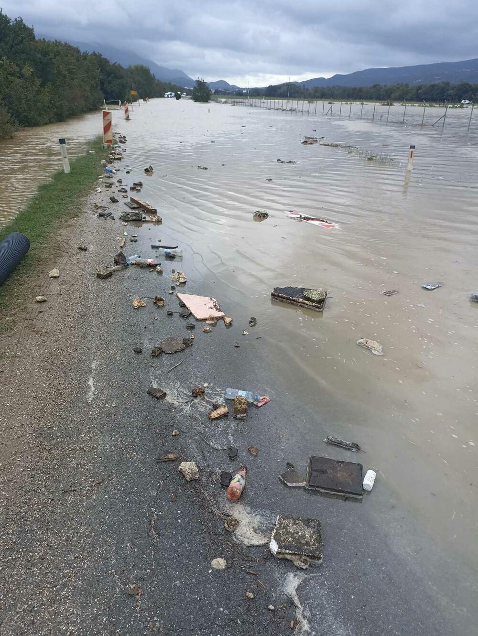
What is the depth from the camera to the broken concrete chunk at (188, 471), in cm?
276.2
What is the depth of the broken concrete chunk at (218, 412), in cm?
332.4
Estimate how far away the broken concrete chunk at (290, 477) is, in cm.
277.1
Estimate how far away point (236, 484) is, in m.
2.62
